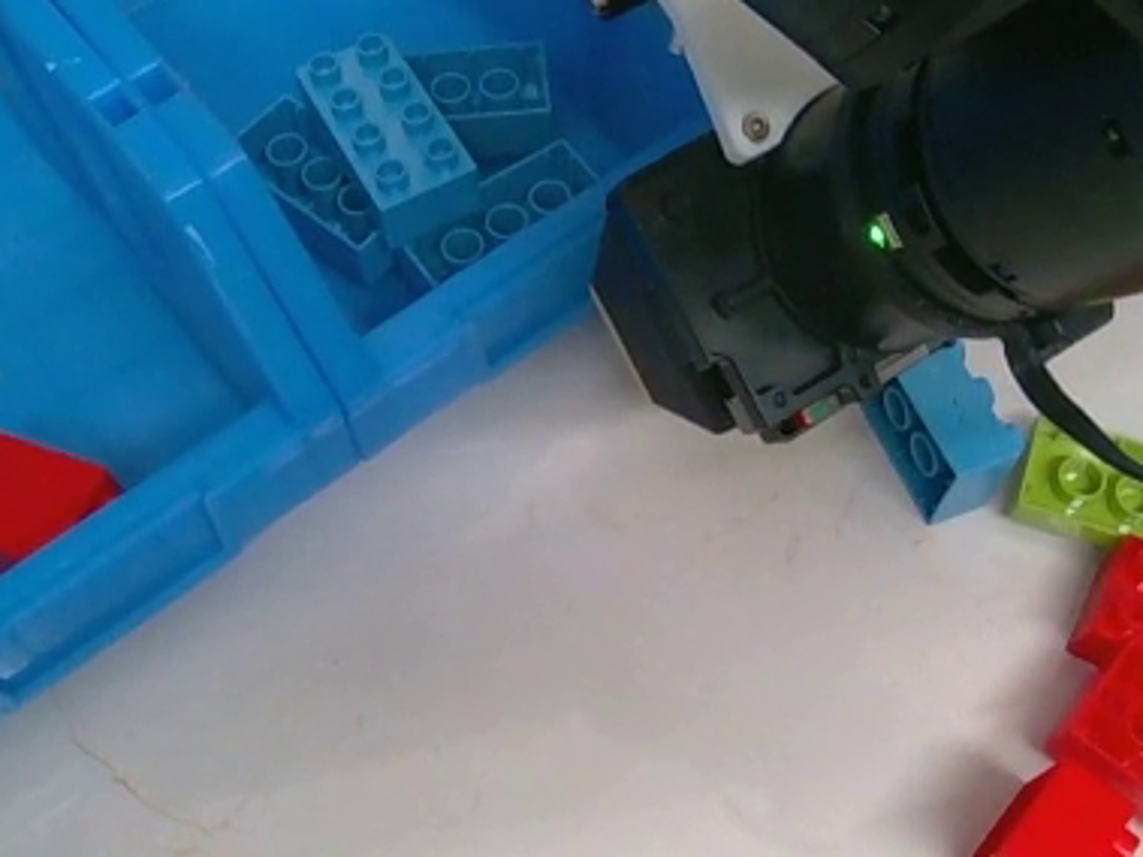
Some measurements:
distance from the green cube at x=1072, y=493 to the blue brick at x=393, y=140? 21.9 centimeters
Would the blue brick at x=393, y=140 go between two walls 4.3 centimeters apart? yes
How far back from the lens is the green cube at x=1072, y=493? 33.0 centimeters
